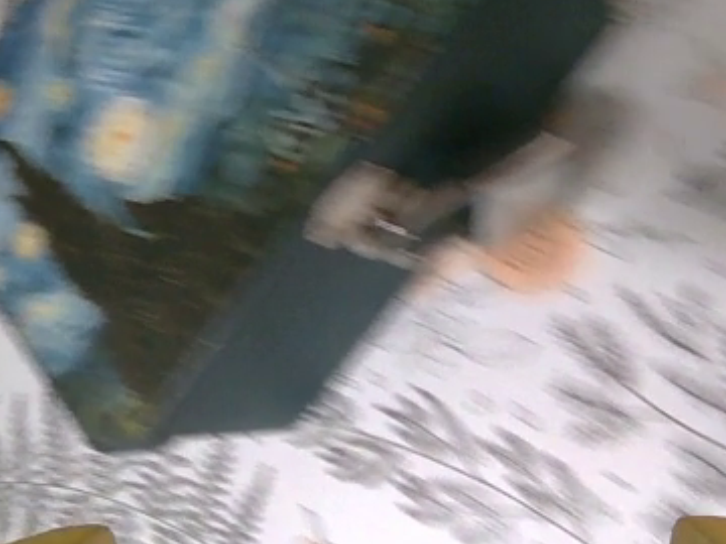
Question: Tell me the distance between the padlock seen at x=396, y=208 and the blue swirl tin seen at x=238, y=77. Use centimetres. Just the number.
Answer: 4.9

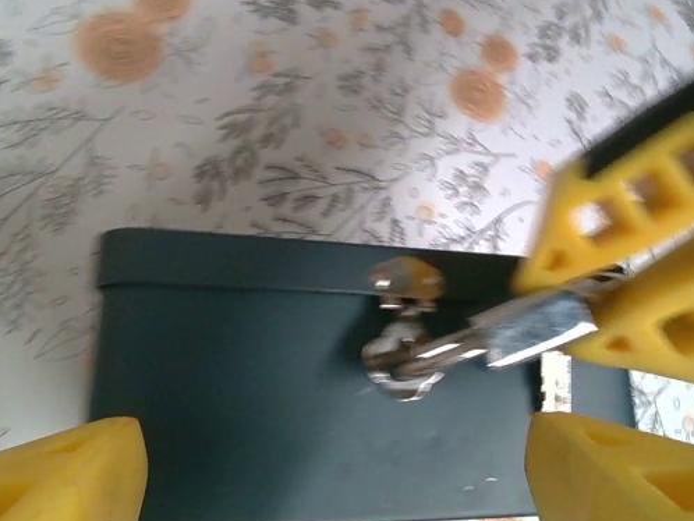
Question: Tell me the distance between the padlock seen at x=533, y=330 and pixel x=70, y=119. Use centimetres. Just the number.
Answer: 25.0

